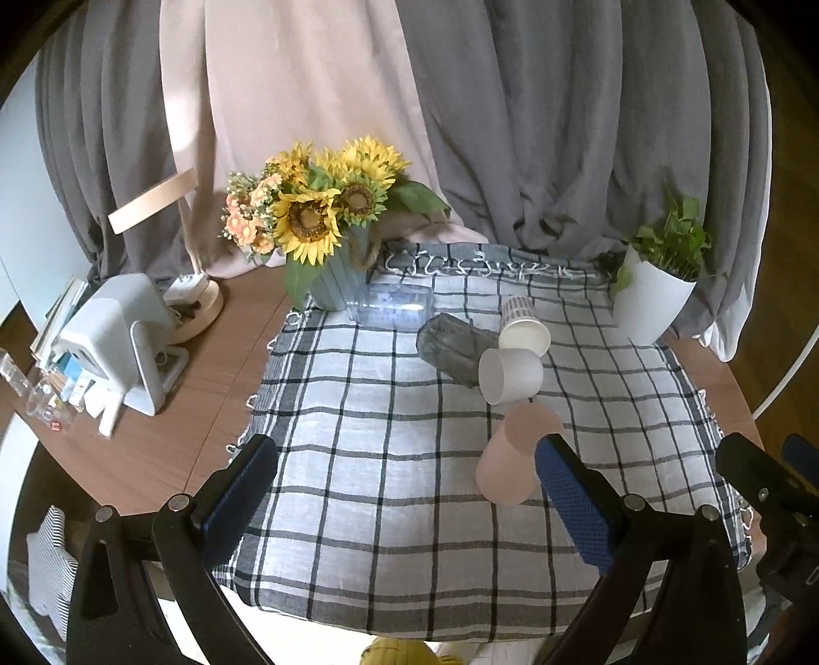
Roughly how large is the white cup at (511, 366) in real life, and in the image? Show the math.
Physical span ≈ 6.3 cm
Endpoints: (511, 348), (511, 401)
Apparent span = 401 - 348 = 53 px
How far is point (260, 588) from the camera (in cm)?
22.8
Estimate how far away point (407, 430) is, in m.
0.37
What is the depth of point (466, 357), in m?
0.38
